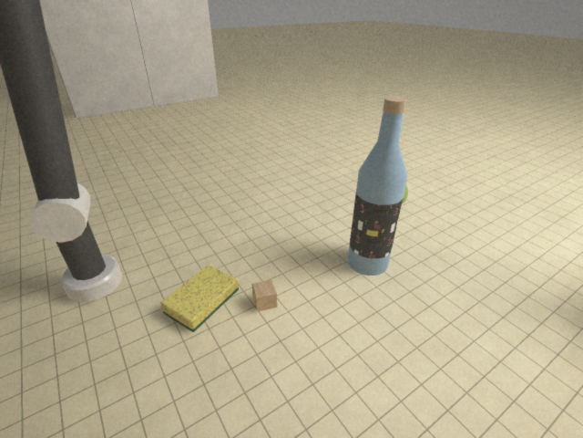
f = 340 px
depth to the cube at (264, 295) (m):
0.526
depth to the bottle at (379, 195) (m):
0.519
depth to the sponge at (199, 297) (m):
0.532
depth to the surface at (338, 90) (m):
1.725
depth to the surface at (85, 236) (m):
0.520
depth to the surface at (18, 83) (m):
0.388
